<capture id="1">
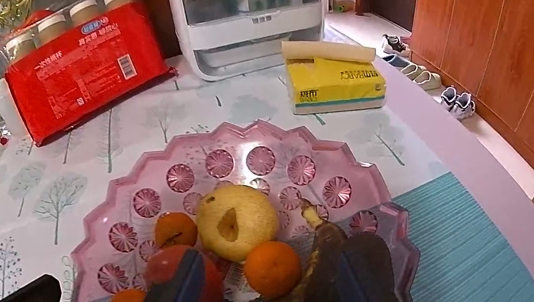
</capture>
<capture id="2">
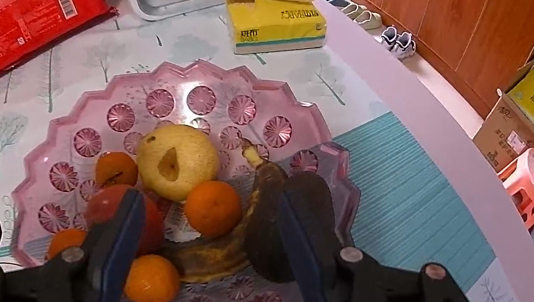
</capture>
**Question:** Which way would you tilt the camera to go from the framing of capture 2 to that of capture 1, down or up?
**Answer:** up

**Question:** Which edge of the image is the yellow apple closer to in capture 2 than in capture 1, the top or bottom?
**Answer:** top

